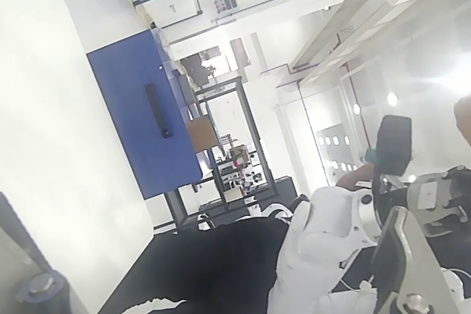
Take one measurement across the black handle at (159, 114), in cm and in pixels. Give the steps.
Actual size ≈ 13.9 cm
Edge pixels: (149, 84), (167, 138)
Apparent size = √((167 − 149)² + (138 − 84)²) = 57 px
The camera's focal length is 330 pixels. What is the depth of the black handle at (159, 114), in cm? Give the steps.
Distance from the camera = focal length × actual size ÷ apparent size = 330 × 13.9 ÷ 57 = 80.5 cm
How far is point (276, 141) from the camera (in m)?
7.347
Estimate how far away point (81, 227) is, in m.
0.483
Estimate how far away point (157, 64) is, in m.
0.826
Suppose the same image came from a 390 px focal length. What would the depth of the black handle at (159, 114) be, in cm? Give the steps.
Distance from the camera = focal length × actual size ÷ apparent size = 390 × 13.9 ÷ 57 = 95.1 cm
